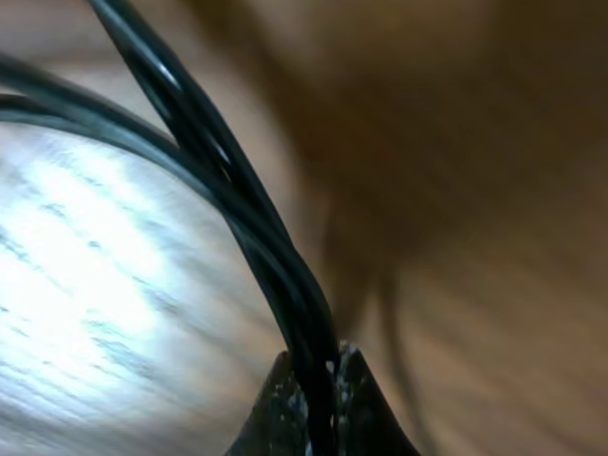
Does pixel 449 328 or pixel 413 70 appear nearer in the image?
pixel 413 70

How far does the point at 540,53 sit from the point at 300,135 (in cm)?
5.9

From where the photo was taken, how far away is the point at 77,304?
0.396ft

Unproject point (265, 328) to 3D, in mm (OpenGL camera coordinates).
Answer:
(-11, -28, -128)

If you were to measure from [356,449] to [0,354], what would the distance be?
11.2 centimetres

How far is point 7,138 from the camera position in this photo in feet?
0.339

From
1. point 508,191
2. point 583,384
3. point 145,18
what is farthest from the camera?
point 583,384

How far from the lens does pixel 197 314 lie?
4.89 inches

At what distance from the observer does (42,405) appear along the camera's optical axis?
0.435ft

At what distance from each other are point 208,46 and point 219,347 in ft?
0.262

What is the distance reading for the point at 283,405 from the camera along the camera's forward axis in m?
0.070

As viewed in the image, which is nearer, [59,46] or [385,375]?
[59,46]

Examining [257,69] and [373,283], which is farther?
[373,283]

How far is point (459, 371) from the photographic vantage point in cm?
13.8

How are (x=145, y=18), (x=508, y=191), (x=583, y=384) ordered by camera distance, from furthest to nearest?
(x=583, y=384)
(x=508, y=191)
(x=145, y=18)

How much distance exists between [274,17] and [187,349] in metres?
0.090

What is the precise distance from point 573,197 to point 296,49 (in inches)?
3.21

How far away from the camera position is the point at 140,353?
0.419 ft

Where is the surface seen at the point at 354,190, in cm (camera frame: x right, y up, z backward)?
(1.3, 0.9, -11.4)

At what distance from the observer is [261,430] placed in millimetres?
63

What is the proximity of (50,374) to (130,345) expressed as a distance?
1.00 inches

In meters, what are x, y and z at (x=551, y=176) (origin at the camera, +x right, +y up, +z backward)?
(0.064, 0.013, -0.116)

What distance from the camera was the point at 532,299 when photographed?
0.130 m
